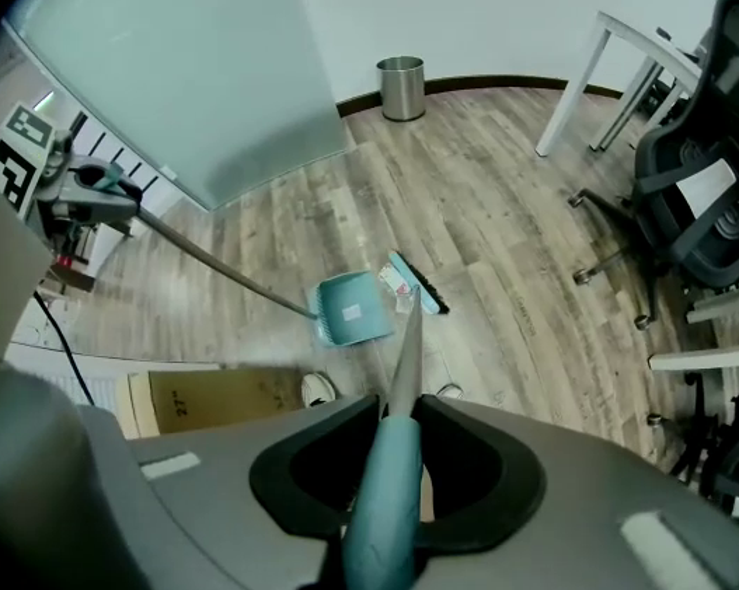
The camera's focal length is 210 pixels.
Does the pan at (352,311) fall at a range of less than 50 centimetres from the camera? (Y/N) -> N.
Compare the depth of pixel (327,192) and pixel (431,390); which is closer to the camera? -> Pixel (431,390).
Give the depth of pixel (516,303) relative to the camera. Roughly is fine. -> 62 centimetres.
